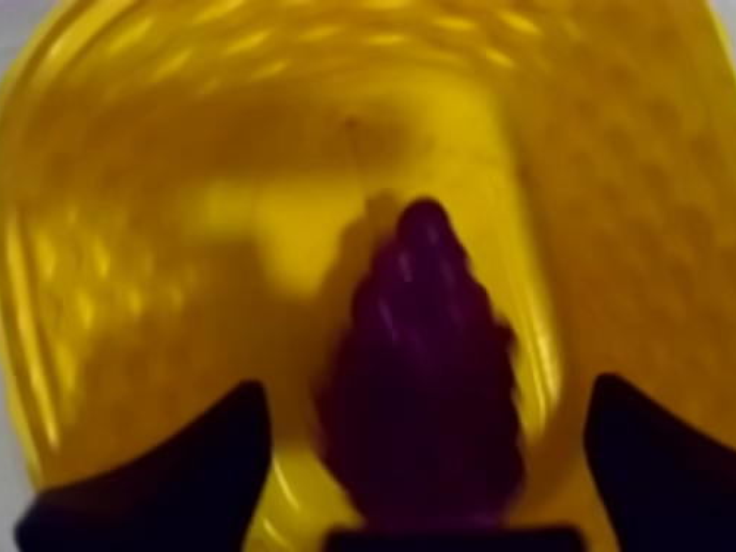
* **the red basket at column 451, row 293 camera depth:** Not in view.
